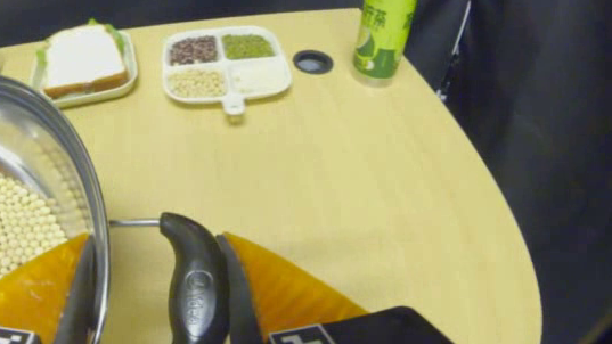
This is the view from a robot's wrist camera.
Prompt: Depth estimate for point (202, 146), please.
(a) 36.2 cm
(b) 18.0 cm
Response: (a)

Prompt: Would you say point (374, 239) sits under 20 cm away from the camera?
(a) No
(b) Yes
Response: (a)

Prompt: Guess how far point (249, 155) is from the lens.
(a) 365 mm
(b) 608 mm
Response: (a)

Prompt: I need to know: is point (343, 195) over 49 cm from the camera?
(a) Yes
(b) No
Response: (b)

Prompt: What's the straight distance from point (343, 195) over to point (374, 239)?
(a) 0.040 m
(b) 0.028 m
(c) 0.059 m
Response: (c)

